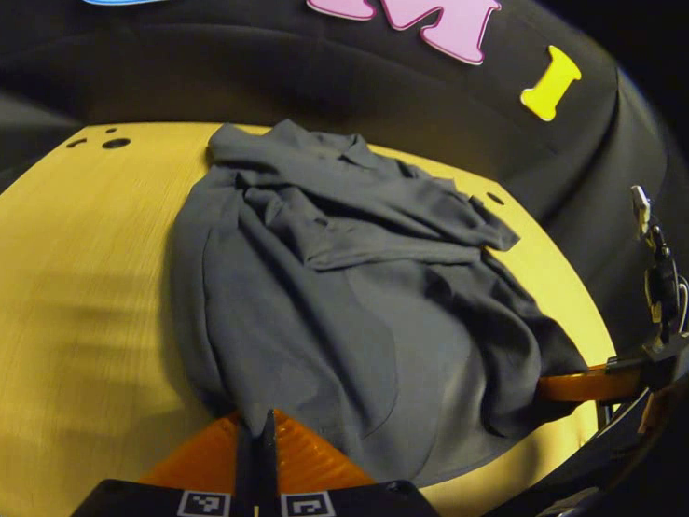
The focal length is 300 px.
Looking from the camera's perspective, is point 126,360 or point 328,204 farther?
point 328,204

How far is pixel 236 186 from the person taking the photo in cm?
31.2

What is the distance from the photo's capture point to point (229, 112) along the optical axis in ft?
1.652

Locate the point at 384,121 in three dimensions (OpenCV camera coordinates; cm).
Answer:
(10.4, -32.5, 57.4)

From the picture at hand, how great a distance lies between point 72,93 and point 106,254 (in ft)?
1.681

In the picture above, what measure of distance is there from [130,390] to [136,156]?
1.345 ft

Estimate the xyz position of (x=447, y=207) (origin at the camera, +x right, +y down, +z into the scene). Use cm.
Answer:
(14.7, -8.0, 39.5)

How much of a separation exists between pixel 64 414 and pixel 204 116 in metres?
0.610

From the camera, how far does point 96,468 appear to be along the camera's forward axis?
86 millimetres

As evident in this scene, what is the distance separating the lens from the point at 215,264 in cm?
22.4

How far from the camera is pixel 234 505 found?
0.167 ft

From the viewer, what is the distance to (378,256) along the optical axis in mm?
288

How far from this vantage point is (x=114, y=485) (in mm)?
42

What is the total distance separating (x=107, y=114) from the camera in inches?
16.40

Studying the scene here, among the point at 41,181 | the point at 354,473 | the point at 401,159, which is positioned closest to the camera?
the point at 354,473

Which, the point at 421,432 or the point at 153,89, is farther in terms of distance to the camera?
the point at 153,89

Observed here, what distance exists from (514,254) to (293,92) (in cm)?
49.5

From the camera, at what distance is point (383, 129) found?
59.2cm

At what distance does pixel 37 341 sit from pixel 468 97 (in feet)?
2.520

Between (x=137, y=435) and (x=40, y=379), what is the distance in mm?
91

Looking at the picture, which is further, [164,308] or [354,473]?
[164,308]

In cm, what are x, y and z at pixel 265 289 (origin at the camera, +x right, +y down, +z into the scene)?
(-6.2, 2.8, 22.7)

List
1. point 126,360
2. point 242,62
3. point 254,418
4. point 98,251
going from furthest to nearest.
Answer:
point 242,62 > point 98,251 > point 126,360 > point 254,418
